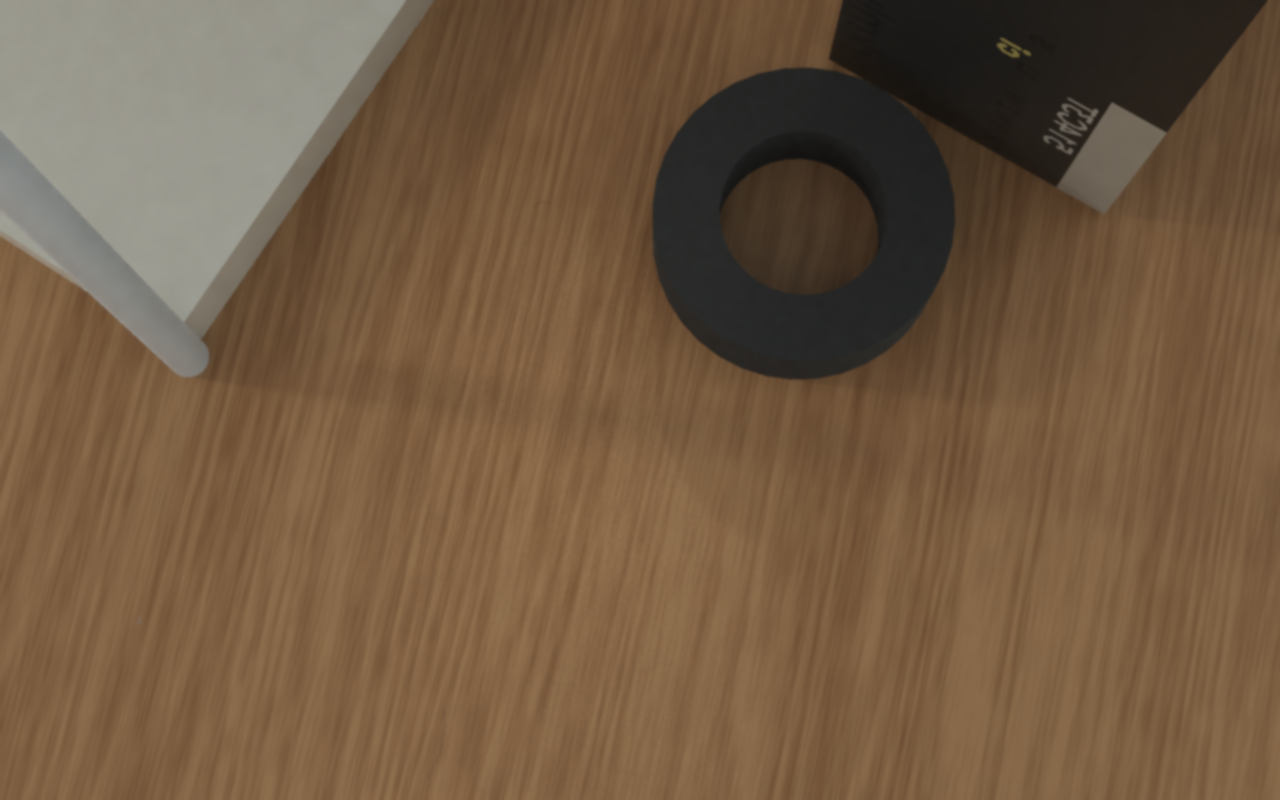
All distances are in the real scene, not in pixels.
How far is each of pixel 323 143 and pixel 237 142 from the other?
18 mm

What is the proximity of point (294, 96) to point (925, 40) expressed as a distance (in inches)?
4.77

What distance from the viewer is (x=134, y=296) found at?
0.387 meters

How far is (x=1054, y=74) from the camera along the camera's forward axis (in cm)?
40.2

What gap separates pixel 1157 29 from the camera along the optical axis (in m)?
0.362

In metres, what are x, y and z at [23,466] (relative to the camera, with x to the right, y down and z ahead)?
(-0.120, 0.013, 0.445)

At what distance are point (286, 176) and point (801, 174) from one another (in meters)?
0.101

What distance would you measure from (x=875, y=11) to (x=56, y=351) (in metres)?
0.172

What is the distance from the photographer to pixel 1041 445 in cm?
44.5

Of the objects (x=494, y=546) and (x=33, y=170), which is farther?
(x=494, y=546)

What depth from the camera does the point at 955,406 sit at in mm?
447

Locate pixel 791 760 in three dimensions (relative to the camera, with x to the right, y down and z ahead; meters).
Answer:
(0.029, 0.068, 0.435)

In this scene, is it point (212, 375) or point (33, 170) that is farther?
point (212, 375)

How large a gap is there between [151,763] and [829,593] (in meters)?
0.133

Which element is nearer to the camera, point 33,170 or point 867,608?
point 33,170

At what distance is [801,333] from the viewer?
1.411ft

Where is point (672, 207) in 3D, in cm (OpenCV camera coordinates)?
(0.6, -3.7, 43.4)

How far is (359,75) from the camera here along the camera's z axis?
445 mm

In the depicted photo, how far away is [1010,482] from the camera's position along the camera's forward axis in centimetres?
44.4

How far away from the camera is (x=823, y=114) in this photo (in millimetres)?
438

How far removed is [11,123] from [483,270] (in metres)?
0.095
